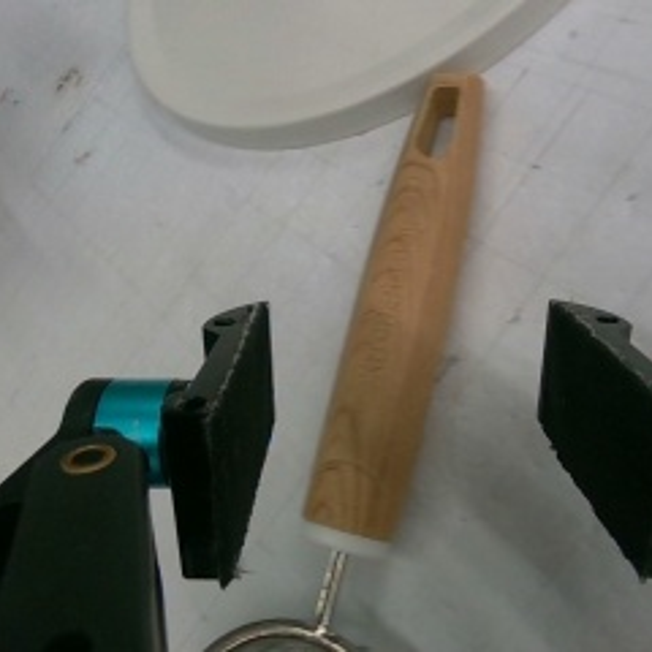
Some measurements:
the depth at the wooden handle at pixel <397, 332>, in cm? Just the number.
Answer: 13.9
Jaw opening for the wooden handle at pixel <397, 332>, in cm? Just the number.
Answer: 2.2
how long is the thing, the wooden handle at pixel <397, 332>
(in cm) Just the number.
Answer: 11.7
